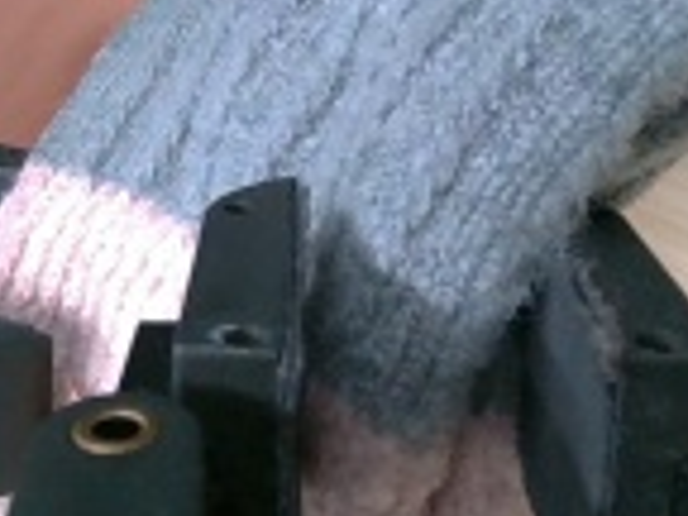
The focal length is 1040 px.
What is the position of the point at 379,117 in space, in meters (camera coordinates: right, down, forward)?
(0.003, -0.014, 0.102)

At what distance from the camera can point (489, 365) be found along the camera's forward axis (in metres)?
0.096

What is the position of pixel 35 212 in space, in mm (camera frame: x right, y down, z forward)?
(-44, -7, 146)

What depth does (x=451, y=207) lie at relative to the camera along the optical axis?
0.095m

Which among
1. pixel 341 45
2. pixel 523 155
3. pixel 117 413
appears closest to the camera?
pixel 117 413

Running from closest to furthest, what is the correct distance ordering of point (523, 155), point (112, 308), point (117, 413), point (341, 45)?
point (117, 413) < point (523, 155) < point (341, 45) < point (112, 308)

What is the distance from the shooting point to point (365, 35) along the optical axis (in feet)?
0.369

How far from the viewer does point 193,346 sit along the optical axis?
0.072 m

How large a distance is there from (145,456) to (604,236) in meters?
0.047

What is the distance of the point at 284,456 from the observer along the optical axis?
2.89 inches

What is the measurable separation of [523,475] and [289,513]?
26 millimetres

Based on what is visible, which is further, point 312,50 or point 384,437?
point 312,50

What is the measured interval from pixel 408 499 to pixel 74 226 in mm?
69

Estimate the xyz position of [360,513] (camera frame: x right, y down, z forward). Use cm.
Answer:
(0.1, 2.2, 9.4)

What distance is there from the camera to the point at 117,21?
38.4 centimetres

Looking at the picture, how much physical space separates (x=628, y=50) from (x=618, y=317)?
27 millimetres

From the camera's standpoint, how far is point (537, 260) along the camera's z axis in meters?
0.093

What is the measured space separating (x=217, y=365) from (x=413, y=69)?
4.3cm

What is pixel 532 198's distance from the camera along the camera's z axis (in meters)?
0.092

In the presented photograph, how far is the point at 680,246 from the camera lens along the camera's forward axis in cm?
26.2

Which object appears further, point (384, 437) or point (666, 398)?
point (384, 437)

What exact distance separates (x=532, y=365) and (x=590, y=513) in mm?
19

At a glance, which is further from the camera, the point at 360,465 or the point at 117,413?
the point at 360,465
